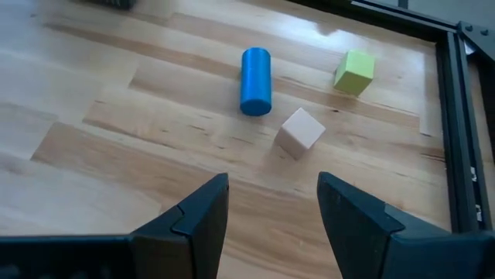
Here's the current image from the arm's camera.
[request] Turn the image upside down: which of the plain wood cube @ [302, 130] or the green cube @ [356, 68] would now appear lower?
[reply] the green cube
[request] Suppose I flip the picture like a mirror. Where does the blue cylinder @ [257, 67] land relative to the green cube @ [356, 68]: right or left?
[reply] right
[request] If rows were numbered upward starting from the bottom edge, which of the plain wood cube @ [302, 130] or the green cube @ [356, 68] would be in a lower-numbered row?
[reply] the plain wood cube
